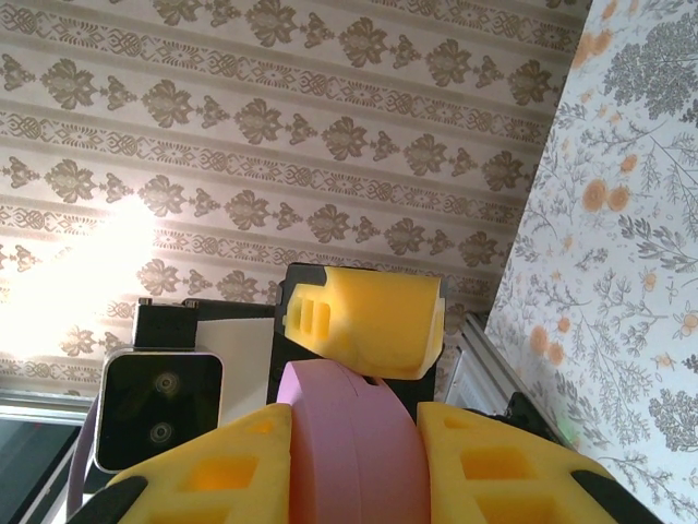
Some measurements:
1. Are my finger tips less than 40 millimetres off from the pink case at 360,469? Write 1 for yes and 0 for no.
1
